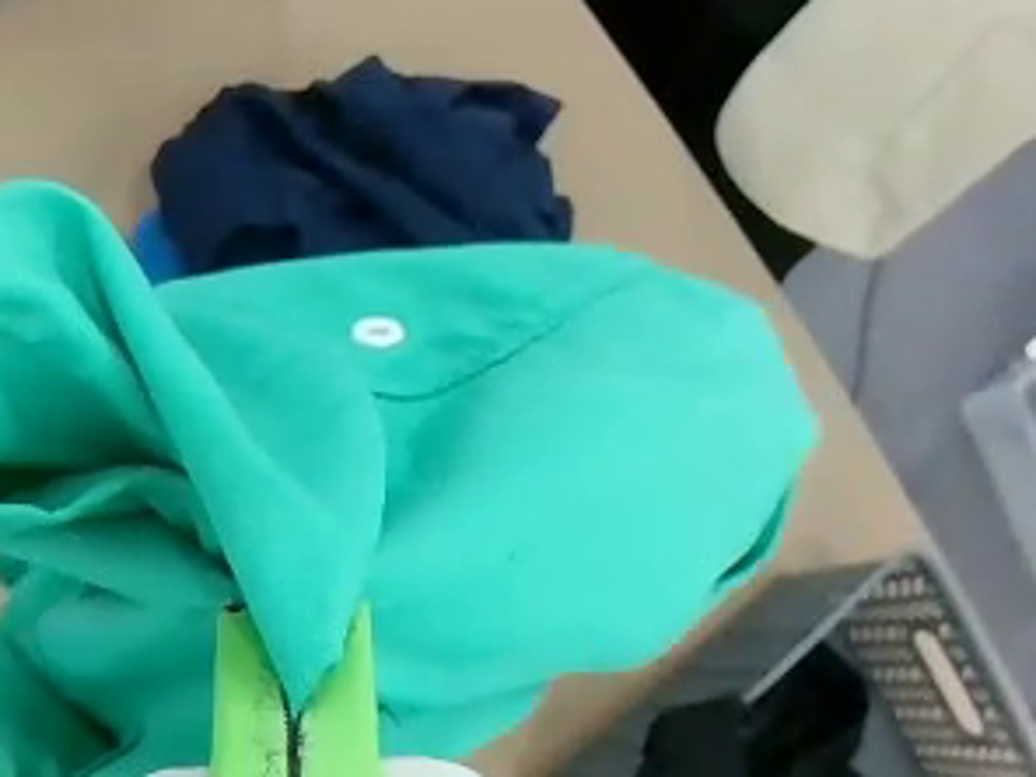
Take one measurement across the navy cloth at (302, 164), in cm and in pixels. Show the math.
Actual size ≈ 20.4 cm
Endpoints: (156, 178), (536, 144)
Size in the image = √((536 - 156)² + (178 - 144)²) = 382 px
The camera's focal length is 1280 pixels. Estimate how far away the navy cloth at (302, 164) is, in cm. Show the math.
Distance = focal length × actual size / size in the image = 1280 × 20.4 / 382 = 68.4 cm
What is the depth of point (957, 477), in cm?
191.5
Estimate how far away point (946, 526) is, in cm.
189.9
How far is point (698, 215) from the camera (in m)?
0.815
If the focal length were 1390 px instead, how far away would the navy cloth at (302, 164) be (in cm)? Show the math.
Distance = focal length × actual size / size in the image = 1390 × 20.4 / 382 = 74.2 cm
